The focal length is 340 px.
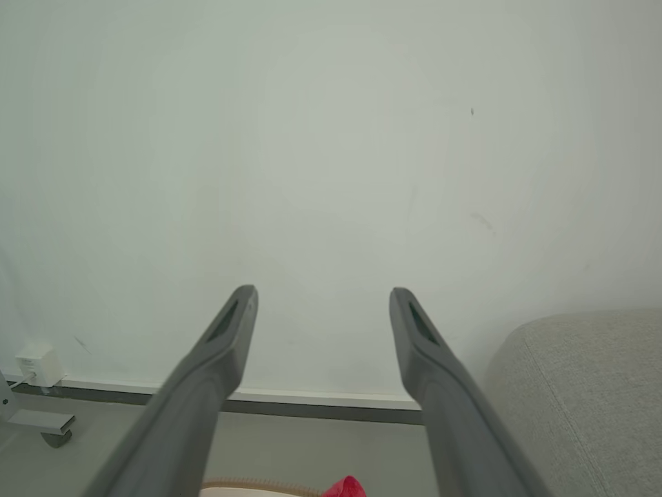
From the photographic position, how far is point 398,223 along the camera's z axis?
1.883ft

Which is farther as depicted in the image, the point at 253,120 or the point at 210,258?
the point at 210,258

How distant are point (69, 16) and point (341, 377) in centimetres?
82.0

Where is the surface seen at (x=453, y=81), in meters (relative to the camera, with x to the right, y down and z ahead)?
(0.171, -0.237, 0.495)

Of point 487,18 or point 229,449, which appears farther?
point 229,449

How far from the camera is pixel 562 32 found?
1.490 ft

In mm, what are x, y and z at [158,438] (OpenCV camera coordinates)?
(-32, 35, 57)

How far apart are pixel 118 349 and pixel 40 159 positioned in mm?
450

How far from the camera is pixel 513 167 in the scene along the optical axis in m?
0.517

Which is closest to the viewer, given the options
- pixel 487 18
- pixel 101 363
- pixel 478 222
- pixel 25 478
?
pixel 487 18

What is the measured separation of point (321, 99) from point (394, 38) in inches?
5.15

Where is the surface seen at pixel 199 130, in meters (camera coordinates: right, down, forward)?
(-0.228, -0.200, 0.579)

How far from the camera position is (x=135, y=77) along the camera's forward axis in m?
0.568

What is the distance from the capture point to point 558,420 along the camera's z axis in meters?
0.307

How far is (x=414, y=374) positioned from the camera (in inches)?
3.18

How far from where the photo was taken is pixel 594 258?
53.7cm

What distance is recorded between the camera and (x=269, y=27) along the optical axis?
51.3cm

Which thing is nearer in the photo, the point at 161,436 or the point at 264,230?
the point at 161,436

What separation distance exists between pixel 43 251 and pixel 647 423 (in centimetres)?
103.7

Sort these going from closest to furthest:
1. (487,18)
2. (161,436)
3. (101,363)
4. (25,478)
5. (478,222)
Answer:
(161,436) < (487,18) < (478,222) < (25,478) < (101,363)

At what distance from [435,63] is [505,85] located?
10.4cm

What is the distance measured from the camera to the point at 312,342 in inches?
26.90

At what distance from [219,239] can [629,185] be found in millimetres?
679
